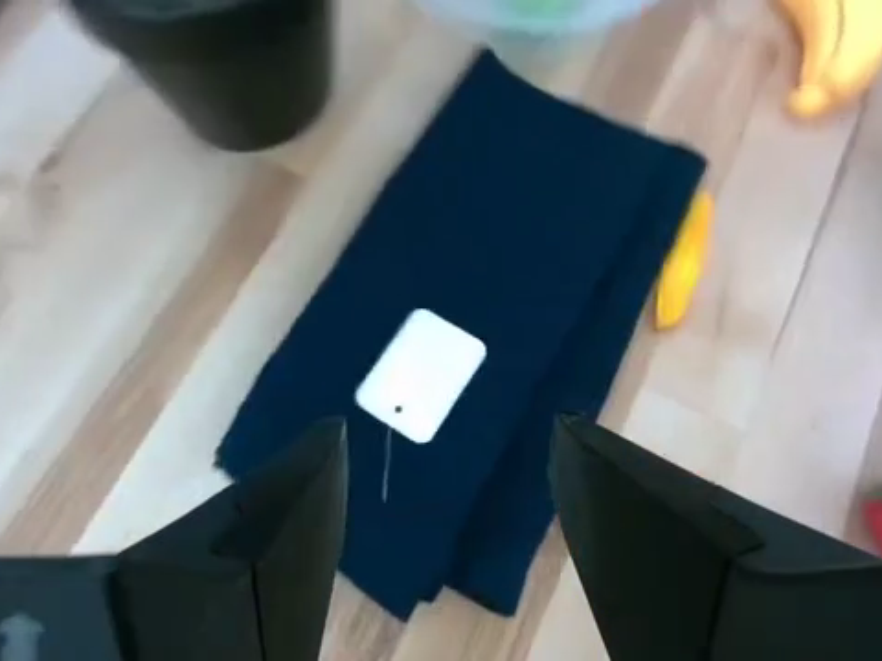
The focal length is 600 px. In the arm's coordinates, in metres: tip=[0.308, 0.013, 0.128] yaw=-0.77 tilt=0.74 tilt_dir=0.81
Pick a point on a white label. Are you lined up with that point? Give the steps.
White label: at (421, 373)
Spot straight below the gripper: (421, 512)
Error right in the image ≈ 0.002 m
Error up in the image ≈ 0.054 m
Image right, in the arm's axes = (cos(yaw), sin(yaw)) = (cos(-0.77), sin(-0.77)) = (0.718, -0.696)
Image up, in the arm's axes = (-sin(yaw), cos(yaw)) = (0.696, 0.718)
Move = error right × image right + error up × image up = 0.002 × (0.718, -0.696) + 0.054 × (0.696, 0.718) = (0.039, 0.037) m
Goal = tip + move = (0.308, 0.013) + (0.039, 0.037) = (0.347, 0.050) m
Length of the move = √(0.039² + 0.037²) = 0.054 m
Lined up (within 0.02 m)? 0.054 ≥ 0.02, so no
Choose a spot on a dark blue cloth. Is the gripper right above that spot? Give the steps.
Dark blue cloth: at (486, 274)
Spot straight below the gripper: (421, 512)
Error right in the image ≈ 0.031 m
Error up in the image ≈ 0.099 m
Image right, in the arm's axes = (cos(yaw), sin(yaw)) = (cos(-0.77), sin(-0.77)) = (0.718, -0.696)
Image up, in the arm's axes = (-sin(yaw), cos(yaw)) = (0.696, 0.718)
Move = error right × image right + error up × image up = 0.031 × (0.718, -0.696) + 0.099 × (0.696, 0.718) = (0.091, 0.050) m
Goal = tip + move = (0.308, 0.013) + (0.091, 0.050) = (0.399, 0.063) m
Length of the move = √(0.091² + 0.050²) = 0.104 m
Lined up (within 0.02 m)? 0.104 ≥ 0.02, so no
